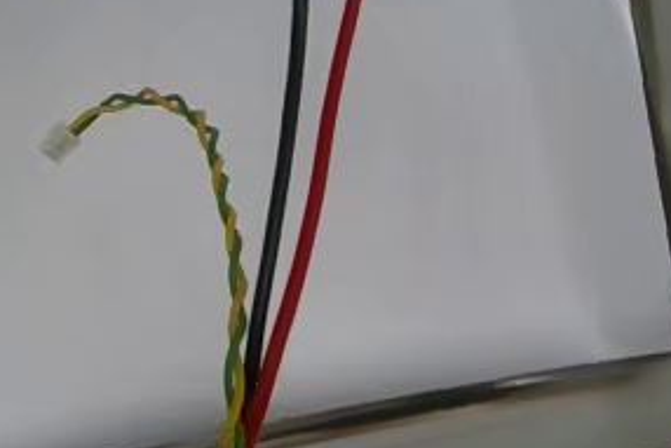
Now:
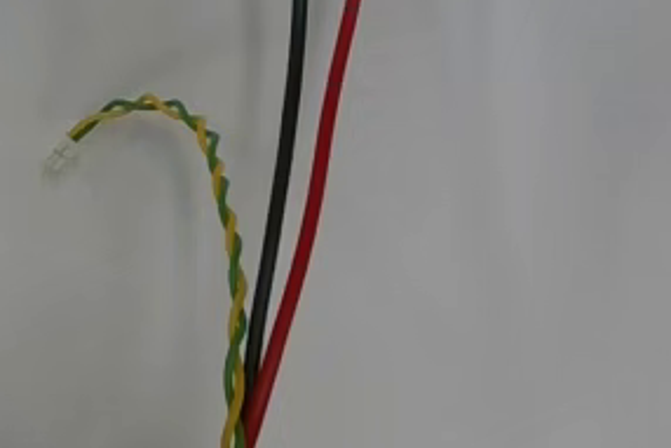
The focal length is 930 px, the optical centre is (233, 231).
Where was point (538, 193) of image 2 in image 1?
[182, 57]
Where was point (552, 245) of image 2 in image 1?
[205, 92]
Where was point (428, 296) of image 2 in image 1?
[133, 153]
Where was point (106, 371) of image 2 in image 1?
out of view
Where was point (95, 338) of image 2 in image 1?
out of view
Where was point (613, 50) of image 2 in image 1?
out of view
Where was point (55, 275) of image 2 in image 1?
out of view
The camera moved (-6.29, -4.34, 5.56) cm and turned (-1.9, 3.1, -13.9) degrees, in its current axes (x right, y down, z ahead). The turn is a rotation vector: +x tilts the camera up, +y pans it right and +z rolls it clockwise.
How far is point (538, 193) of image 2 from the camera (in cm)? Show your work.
In image 1: (182, 57)
Lens distortion: small
With the camera's turn undone = (182, 57) rotated by (1.9, -3.1, 13.9) degrees = (179, 11)
Parallax in x = 179 − 538 = -359 px
Pixels from centre = 179 − 233 = -54 px
Depth = (focal length × move right − pixels from centre × move ahead) ÷ parallax = (930 × (-6.29) − (-54) × 5.56) ÷ (-359) = (-5849.7 − (-300.24)) ÷ (-359) = -5549.46 ÷ (-359) = 15.5 cm
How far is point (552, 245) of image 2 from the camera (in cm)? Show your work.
In image 1: (205, 92)
Lens distortion: small
With the camera's turn undone = (205, 92) rotated by (1.9, -3.1, 13.9) degrees = (193, 51)
Parallax in x = 193 − 552 = -359 px
Pixels from centre = 193 − 233 = -40 px
Depth = (focal length × move right − pixels from centre × move ahead) ÷ parallax = (930 × (-6.29) − (-40) × 5.56) ÷ (-359) = (-5849.7 − (-222.4)) ÷ (-359) = -5627.3 ÷ (-359) = 15.7 cm
